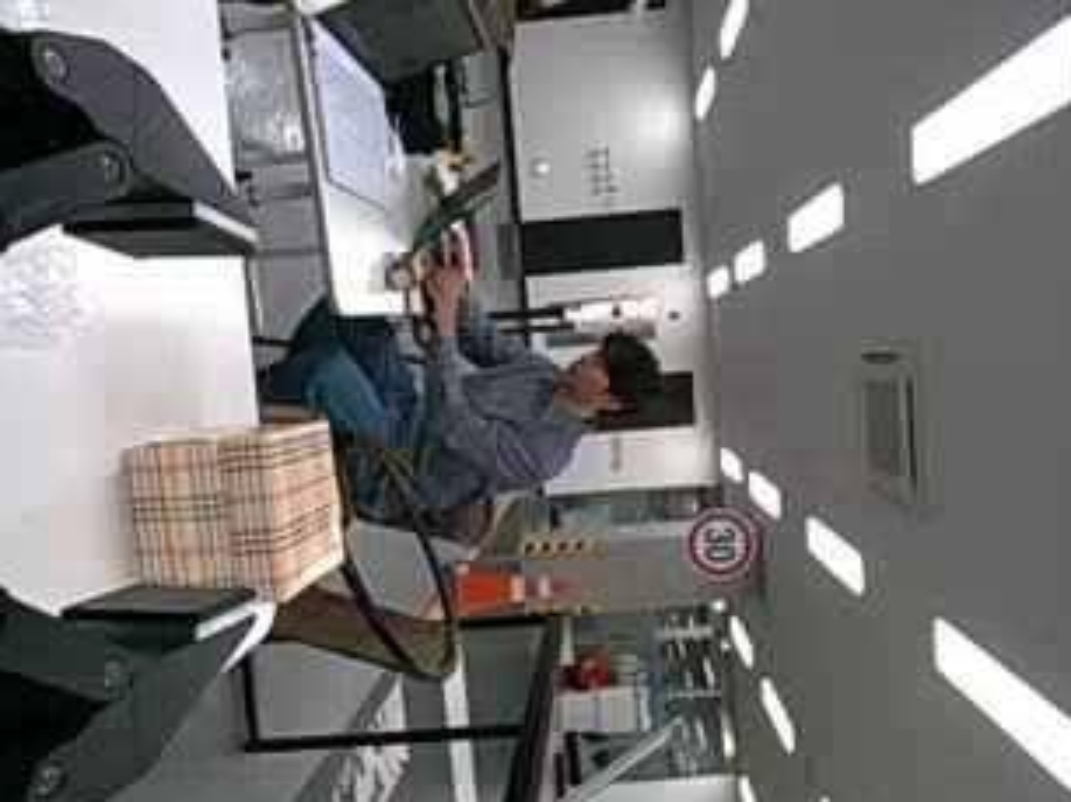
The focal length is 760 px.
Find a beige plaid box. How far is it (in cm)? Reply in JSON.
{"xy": [229, 488], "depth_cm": 44.7}
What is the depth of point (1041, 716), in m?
2.890
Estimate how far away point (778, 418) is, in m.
6.485
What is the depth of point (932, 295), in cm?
362.9
